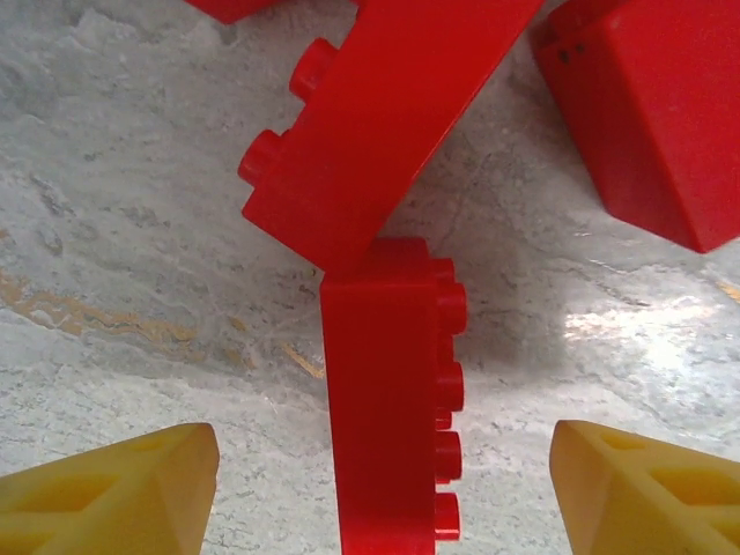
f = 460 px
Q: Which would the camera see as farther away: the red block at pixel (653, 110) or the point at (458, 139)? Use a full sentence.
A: Between the red block at pixel (653, 110) and the point at (458, 139), the more distant from the lens is the point at (458, 139).
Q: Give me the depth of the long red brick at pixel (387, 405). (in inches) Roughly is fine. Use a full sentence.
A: From the look of it, the long red brick at pixel (387, 405) is 3 in from the camera.
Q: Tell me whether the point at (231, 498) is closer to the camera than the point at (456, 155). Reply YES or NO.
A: NO
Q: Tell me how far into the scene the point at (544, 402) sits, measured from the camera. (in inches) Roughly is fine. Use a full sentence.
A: From the lens, the point at (544, 402) is about 4 in away.
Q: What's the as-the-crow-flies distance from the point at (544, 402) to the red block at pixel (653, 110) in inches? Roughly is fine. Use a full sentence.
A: The Euclidean distance from the point at (544, 402) to the red block at pixel (653, 110) measures 3 in.
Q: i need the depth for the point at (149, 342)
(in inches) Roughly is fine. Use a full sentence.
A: The depth at the point at (149, 342) is 4 in.
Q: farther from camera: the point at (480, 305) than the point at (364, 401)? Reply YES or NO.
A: YES
